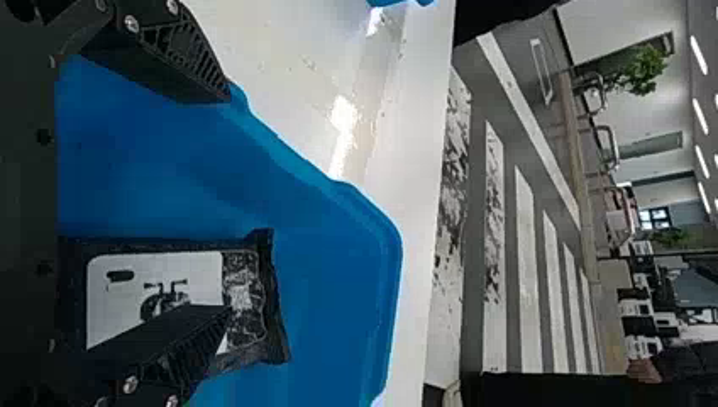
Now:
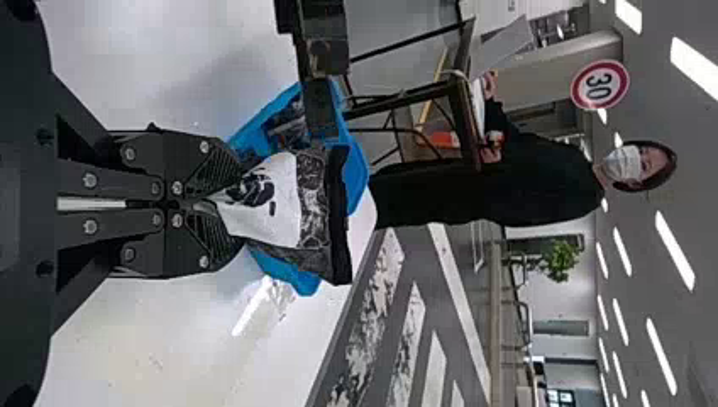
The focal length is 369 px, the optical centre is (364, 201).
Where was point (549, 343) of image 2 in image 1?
[636, 165]
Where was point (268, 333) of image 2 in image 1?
[395, 68]
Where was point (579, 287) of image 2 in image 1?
[670, 95]
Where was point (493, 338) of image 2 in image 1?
[575, 171]
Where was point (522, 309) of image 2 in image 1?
[602, 136]
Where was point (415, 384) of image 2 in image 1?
[508, 211]
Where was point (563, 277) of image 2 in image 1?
[649, 87]
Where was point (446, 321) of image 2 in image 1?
[526, 157]
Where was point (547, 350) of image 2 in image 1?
[635, 173]
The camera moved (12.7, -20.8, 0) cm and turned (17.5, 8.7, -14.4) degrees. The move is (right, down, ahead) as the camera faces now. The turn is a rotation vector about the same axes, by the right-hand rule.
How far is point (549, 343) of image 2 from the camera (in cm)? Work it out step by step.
Same point in image 1: (636, 165)
Lens distortion: small
With the camera's turn undone = (636, 165) rotated by (-17.5, -8.7, 14.4) degrees = (554, 335)
Shift in y = 335 - 343 = -8 px, too small to triangulate
Depth by eye: about 784.1 cm
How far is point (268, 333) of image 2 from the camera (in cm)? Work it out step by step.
Same point in image 1: (395, 68)
Lens distortion: small
With the camera's turn undone = (395, 68) rotated by (-17.5, -8.7, 14.4) degrees = (355, 190)
Shift in y = 190 - 333 = -143 px
Pixels from centre = 190 - 201 = -11 px
Depth = (focal length * move down - pixels from centre * move ahead) / shift = (369 * (-20.8) - (-11) * 0) / (-143) = (-7675.2 - 0) / (-143) = -7675.2 / (-143) = 53.7 cm
